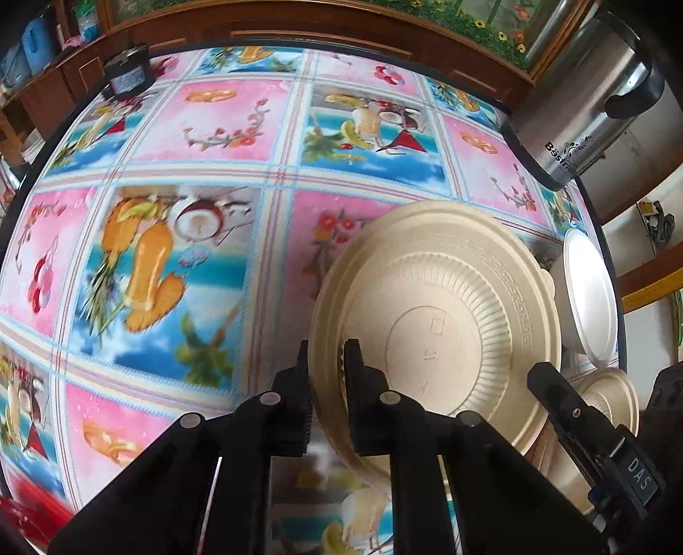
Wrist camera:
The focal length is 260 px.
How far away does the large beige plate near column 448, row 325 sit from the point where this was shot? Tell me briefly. 14.3 cm from the camera.
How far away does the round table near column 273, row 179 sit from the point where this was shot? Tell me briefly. 16.9 cm from the camera.
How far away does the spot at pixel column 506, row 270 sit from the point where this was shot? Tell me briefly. 13.1 cm from the camera.
